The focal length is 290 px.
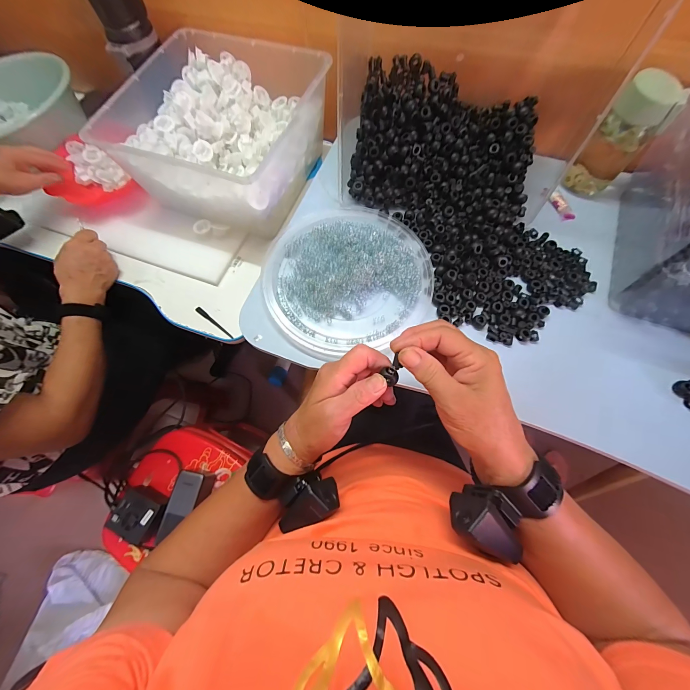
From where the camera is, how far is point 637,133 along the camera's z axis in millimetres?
399

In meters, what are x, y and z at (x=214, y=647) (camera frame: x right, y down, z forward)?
(-0.072, 0.166, 0.159)

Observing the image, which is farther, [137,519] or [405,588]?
[137,519]

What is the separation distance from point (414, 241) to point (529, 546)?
0.385m

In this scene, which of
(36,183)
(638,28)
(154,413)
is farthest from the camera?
(154,413)

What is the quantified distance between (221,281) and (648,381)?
646mm

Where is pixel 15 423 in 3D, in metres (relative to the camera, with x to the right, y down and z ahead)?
(-0.411, 0.098, 0.362)

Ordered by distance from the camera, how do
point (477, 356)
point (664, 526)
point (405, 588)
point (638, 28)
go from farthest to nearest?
point (664, 526) → point (638, 28) → point (477, 356) → point (405, 588)

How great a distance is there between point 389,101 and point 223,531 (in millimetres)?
600

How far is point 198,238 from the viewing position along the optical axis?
1.758 feet

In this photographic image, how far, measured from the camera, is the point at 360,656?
151 millimetres

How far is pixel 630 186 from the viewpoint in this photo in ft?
1.532

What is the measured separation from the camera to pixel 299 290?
410mm

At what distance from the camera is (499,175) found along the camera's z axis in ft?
1.479

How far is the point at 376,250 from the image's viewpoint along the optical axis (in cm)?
42.1

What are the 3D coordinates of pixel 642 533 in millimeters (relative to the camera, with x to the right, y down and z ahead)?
(1080, 684, 1052)

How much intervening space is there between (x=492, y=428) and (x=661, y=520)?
139.1cm

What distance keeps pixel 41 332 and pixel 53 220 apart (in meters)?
0.247

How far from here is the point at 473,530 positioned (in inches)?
8.63

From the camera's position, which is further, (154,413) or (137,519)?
(154,413)

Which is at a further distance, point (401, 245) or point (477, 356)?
point (401, 245)

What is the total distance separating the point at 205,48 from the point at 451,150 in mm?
488

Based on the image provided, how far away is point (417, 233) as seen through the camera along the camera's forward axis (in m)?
0.445
